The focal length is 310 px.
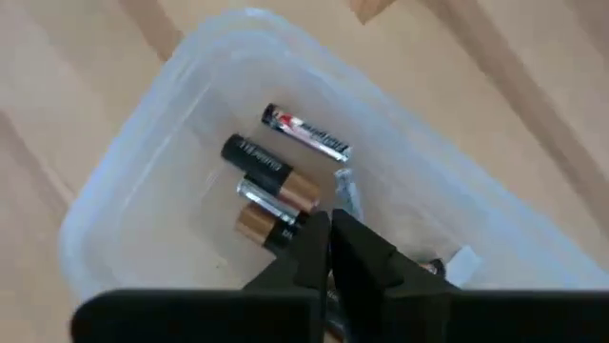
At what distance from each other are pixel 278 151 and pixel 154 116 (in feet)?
0.223

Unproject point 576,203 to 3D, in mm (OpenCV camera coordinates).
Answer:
(123, 14, 137)

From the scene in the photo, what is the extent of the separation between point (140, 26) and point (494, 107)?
0.175 metres

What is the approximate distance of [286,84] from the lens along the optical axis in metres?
0.148

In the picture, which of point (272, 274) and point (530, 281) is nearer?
point (272, 274)

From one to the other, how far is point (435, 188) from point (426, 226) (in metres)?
0.019

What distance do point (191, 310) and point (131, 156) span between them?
6.08 inches

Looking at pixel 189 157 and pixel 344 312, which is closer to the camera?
pixel 344 312

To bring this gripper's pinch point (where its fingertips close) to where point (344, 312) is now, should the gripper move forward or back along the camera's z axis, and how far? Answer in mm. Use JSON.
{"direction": "back", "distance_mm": 21}

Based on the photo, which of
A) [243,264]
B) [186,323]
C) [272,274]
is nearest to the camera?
[186,323]

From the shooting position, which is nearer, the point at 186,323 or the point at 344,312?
the point at 186,323

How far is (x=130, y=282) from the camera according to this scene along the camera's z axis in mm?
171

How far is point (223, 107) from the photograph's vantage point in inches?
6.04

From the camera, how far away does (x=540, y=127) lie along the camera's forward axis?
135 mm

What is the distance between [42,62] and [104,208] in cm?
8.5

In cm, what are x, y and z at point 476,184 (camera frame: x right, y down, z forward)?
(8.1, 0.6, 14.2)

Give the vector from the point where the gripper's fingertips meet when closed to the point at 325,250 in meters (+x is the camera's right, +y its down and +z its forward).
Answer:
(-0.005, 0.000, -0.036)

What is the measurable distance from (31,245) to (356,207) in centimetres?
19.0

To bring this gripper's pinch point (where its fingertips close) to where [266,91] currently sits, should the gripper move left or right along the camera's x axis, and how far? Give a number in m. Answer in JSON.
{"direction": "left", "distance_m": 0.028}

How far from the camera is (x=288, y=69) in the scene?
14.7cm

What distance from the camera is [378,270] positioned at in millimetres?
63

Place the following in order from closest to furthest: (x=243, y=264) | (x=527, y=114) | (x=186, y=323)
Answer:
(x=186, y=323)
(x=527, y=114)
(x=243, y=264)

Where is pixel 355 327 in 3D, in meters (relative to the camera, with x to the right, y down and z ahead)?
(0.013, 0.040, 0.078)

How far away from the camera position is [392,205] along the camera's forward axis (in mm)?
147

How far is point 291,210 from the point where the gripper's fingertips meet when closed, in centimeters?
3.1

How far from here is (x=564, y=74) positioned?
132 mm

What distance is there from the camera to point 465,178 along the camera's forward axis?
0.467 feet
